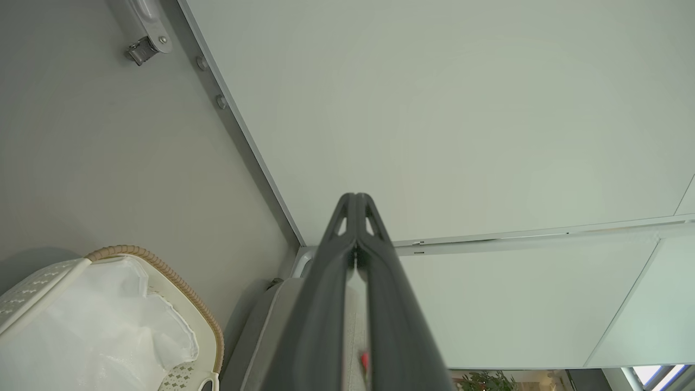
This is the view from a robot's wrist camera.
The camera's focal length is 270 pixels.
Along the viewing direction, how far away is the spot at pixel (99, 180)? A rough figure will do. 45 centimeters
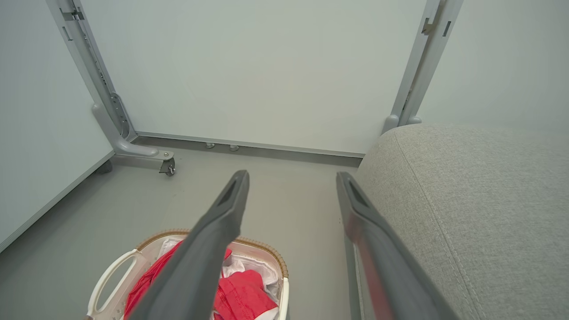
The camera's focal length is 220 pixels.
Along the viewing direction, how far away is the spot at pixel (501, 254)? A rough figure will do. 20 centimeters
